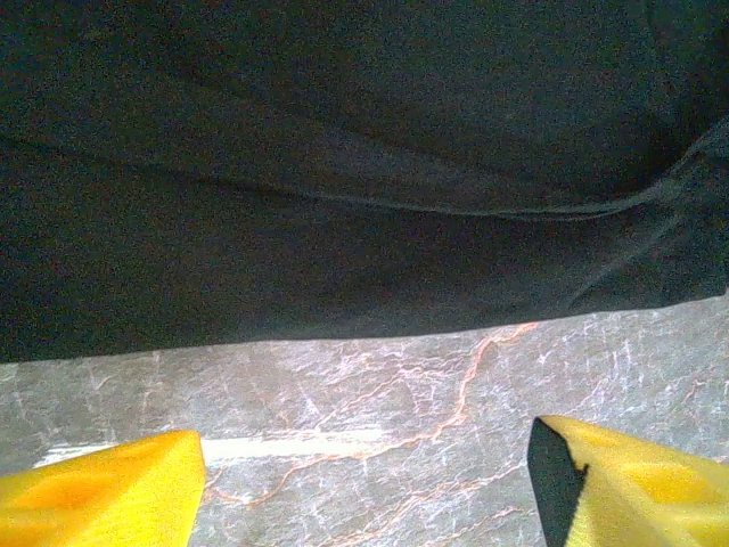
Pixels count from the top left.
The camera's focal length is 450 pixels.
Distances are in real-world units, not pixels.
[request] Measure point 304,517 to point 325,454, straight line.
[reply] Just about 1.2 inches.
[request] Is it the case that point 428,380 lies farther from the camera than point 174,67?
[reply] yes
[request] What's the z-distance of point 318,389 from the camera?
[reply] 7.8 inches.
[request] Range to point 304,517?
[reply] I'd say 7.9 inches.
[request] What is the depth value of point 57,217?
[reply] I'd estimate 5.9 inches.
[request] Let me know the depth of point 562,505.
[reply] It's roughly 3.1 inches from the lens.
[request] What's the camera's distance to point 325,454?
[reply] Roughly 8.0 inches.
